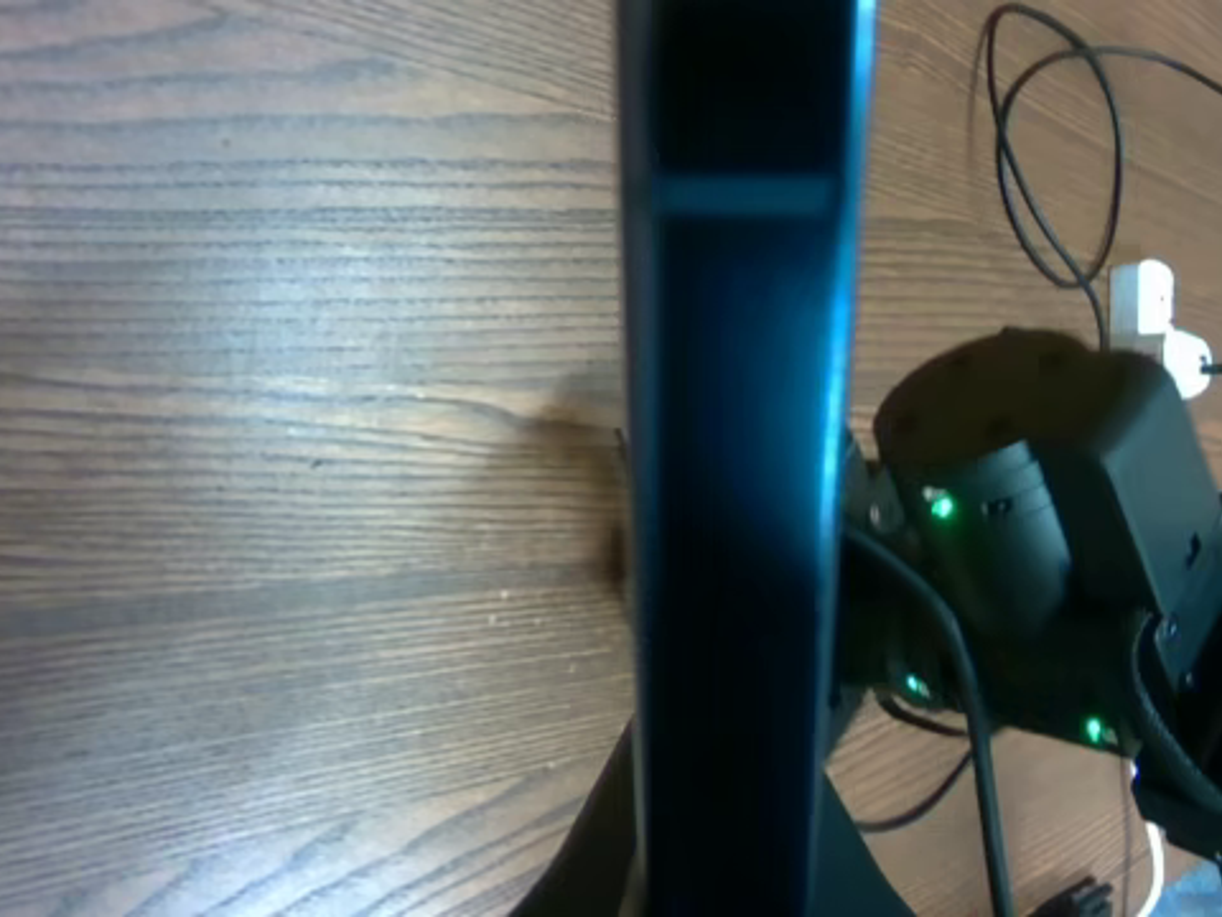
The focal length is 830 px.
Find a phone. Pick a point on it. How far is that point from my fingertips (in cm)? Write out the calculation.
Where the fingertips would meet: pixel (727, 752), depth ≈ 9.5 cm
Phone: pixel (739, 434), depth ≈ 4.9 cm
Forward = object depth − fingertip depth = 4.9 − 9.5 = -4.6 cm
Right of the fingertips ≈ 0.1 cm
Down from the fingertips ≈ -3.5 cm
Straight-line distance = √(forward² + right² + down²) = √((-4.6)² + 0.1² + (-3.5)²) = 5.8 cm
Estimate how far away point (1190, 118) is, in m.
0.713
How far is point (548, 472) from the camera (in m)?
0.349
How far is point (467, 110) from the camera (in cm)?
32.0
